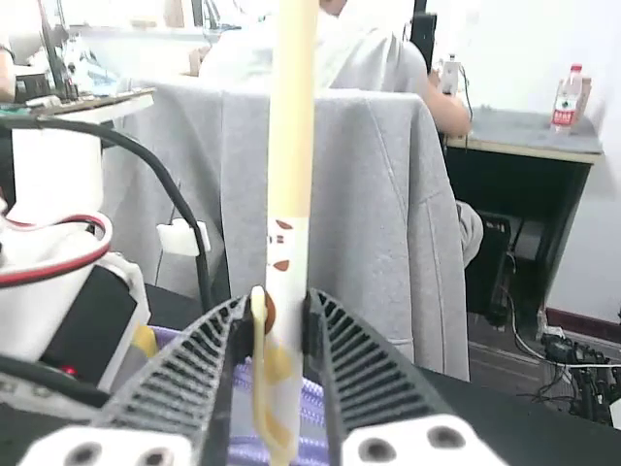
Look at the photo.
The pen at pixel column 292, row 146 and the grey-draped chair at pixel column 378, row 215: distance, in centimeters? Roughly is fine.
38 cm
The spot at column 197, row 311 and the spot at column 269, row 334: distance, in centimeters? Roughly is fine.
37 cm
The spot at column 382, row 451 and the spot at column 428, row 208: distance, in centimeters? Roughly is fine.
45 cm
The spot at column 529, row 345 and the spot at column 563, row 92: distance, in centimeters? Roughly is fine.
86 cm
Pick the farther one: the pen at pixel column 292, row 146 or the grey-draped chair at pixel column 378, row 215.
the grey-draped chair
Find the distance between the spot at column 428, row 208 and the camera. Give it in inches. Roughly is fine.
20 in
